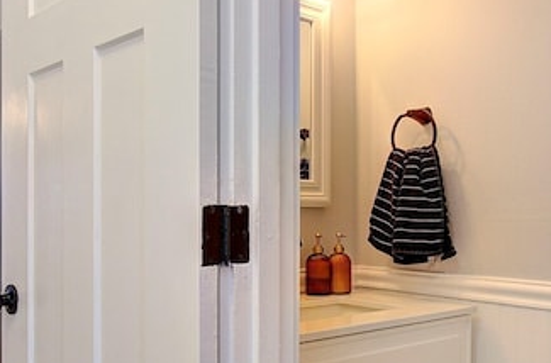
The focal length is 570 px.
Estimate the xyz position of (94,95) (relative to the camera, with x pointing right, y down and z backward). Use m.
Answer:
(-0.31, -0.14, -0.97)

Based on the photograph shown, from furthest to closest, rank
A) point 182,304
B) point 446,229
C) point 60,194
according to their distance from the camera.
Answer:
point 446,229 → point 60,194 → point 182,304

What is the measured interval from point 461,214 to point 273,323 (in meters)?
1.06

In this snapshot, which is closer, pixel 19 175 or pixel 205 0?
pixel 205 0

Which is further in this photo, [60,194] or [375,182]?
[375,182]

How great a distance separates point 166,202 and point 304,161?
109 cm

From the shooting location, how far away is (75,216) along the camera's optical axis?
1005 millimetres

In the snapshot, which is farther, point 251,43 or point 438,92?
point 438,92

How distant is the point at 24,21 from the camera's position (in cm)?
121

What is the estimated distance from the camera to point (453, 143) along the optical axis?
1736 mm

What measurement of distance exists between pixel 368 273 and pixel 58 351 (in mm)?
1177

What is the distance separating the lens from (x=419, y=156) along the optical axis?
1.73m

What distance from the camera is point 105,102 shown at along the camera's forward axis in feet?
3.09

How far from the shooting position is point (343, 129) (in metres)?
1.98

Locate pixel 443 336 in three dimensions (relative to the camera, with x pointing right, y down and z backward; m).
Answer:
(0.45, 0.41, -1.48)

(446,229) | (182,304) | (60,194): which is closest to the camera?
(182,304)

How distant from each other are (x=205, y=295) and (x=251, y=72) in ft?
1.04

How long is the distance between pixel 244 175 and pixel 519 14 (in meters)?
1.17

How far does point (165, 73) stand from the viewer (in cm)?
81

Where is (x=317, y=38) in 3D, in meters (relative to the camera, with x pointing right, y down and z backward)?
(0.14, -0.46, -1.90)

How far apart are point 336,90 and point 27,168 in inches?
44.1

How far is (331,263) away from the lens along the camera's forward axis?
1.81m

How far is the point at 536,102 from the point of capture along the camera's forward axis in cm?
155
